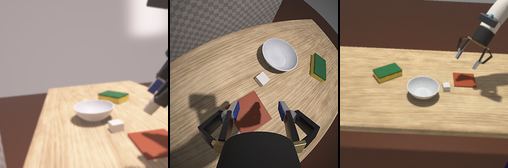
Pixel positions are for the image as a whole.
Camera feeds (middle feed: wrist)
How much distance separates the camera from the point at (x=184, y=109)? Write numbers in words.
Twenty-two centimetres.
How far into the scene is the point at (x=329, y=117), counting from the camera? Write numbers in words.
Thirty centimetres.
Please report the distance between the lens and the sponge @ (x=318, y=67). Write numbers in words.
Thirty-two centimetres.
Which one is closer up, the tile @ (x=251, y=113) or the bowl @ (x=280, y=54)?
The tile.
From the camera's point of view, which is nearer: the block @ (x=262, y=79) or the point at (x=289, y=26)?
The block @ (x=262, y=79).
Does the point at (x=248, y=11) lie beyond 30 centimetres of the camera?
Yes.
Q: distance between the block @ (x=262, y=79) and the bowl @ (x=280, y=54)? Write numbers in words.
Thirteen centimetres.
